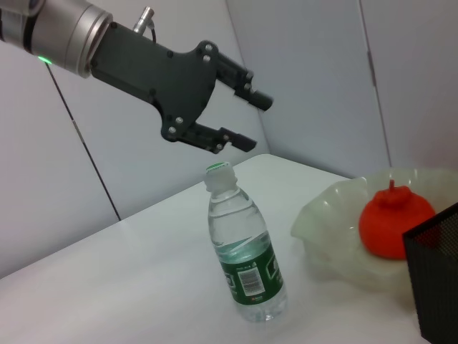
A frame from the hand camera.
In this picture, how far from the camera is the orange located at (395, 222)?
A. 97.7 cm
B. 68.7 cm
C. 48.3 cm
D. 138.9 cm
C. 48.3 cm
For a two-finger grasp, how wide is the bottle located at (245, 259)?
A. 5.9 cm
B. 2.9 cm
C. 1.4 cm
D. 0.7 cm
A. 5.9 cm
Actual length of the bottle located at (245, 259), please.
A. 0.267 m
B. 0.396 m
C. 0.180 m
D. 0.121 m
C. 0.180 m
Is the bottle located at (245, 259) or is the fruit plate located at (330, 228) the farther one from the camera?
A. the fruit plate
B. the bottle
A. the fruit plate
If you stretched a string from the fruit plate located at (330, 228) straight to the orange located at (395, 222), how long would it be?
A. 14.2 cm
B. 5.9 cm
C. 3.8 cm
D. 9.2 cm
D. 9.2 cm
